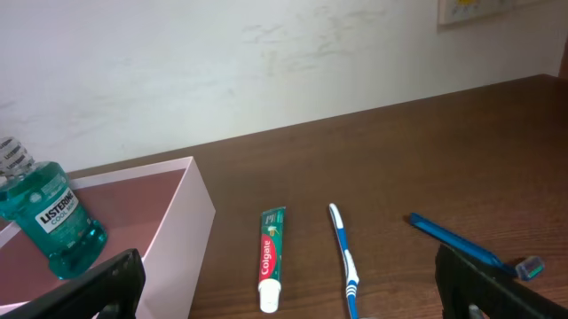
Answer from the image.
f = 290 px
Q1. From the camera's view, which of right or left makes the statement 'the bottle at <40, 204> lies to the ___ of the toothpaste tube' true?
A1. left

Q2. If you extend the line from the bottle at <40, 204> through the toothpaste tube beyond the toothpaste tube, does it keep heading left or right horizontally?
A2. right

